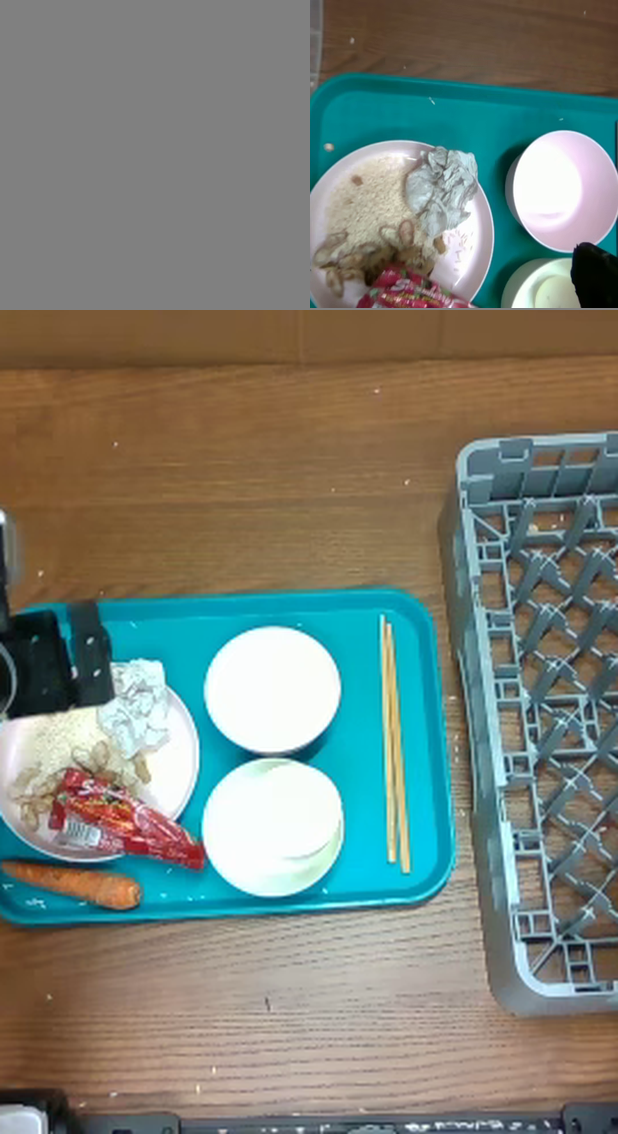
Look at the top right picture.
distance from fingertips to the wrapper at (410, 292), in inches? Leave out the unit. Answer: 6.5
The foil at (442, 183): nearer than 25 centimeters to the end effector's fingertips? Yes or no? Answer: Yes
